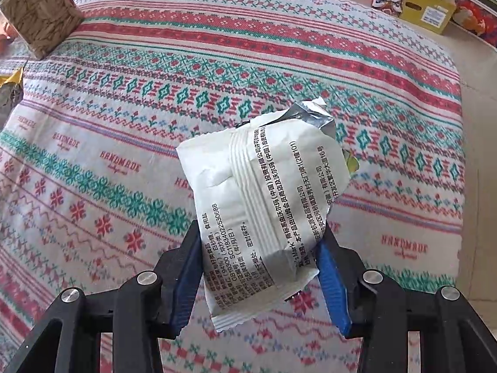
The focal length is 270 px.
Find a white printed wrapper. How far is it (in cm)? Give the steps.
Pixel: (264, 181)
Endpoints: (200, 230), (330, 205)
Size in the image = √((330 − 200)² + (230 − 205)²) = 132 px
Real size ≈ 5.2 cm
Depth = focal length × real size / size in the image = 270 × 5.2 / 132 = 10.6 cm
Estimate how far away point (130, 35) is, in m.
0.239
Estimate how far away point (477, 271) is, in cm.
40.6
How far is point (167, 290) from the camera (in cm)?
6.8
